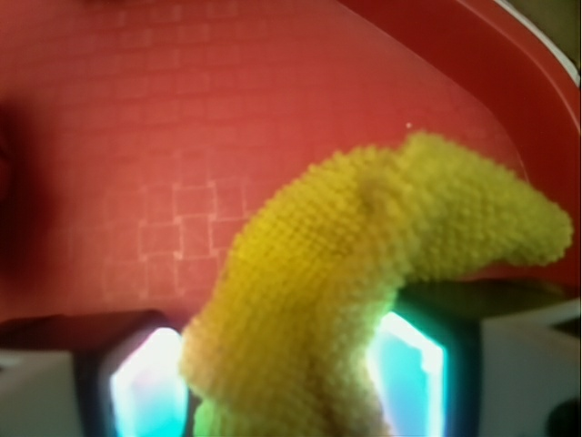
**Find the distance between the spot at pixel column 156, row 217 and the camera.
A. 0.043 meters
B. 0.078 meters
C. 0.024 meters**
B.

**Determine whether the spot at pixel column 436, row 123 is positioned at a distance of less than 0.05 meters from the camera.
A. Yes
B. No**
B.

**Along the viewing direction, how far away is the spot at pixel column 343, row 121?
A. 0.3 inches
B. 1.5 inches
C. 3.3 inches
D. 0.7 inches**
C.

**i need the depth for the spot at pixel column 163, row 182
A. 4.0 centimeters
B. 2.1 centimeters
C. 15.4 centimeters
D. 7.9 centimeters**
D.

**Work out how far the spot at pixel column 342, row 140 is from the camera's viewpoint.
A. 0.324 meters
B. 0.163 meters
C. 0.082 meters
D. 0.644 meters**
C.

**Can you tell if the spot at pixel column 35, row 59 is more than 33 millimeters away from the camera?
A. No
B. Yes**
B.

